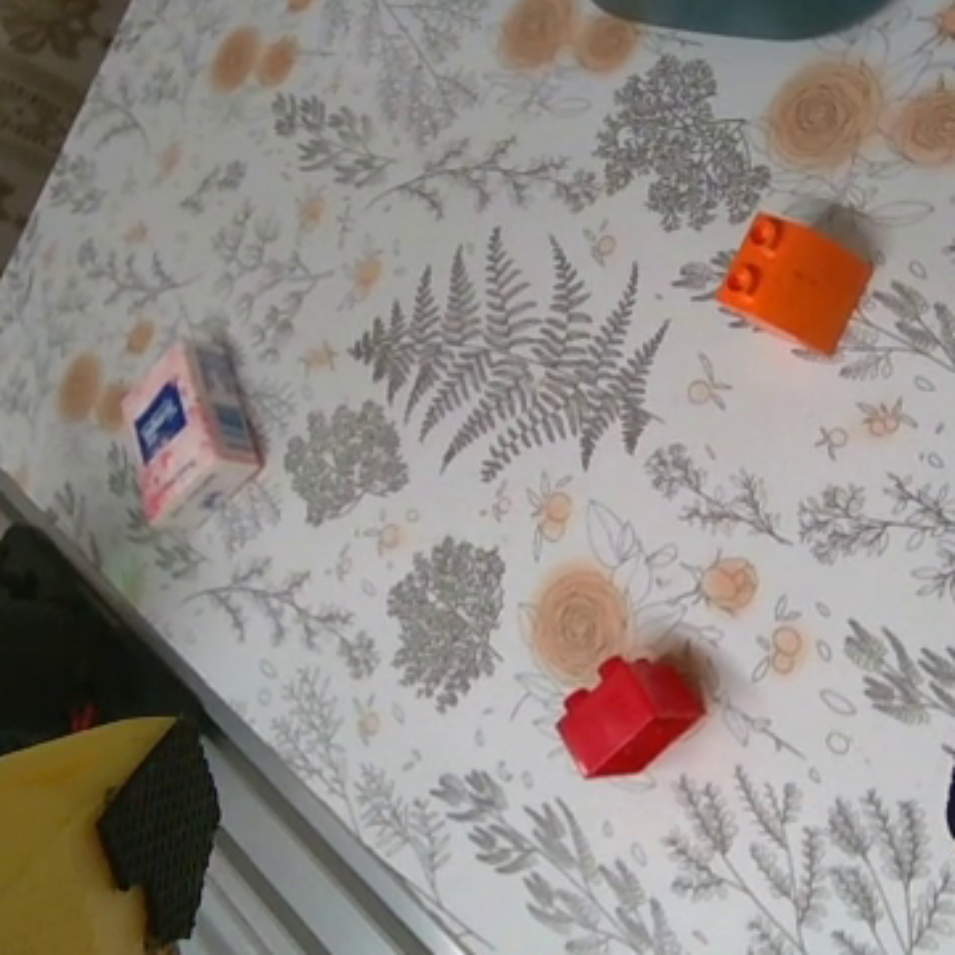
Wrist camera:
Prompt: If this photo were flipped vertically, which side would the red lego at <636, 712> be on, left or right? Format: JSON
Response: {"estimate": "right"}

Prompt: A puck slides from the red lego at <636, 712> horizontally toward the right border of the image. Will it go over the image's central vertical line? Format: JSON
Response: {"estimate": "no"}

